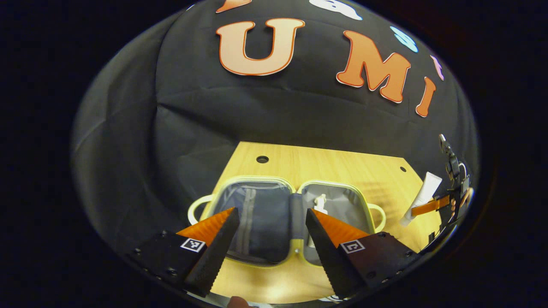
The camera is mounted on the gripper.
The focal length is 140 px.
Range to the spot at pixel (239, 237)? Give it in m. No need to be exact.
0.29 m
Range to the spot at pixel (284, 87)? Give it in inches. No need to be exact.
19 in
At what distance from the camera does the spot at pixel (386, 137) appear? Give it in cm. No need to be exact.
58 cm
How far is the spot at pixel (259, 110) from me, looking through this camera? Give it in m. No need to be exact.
0.58 m
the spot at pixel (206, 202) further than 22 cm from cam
Yes
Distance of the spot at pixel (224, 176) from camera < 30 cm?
No
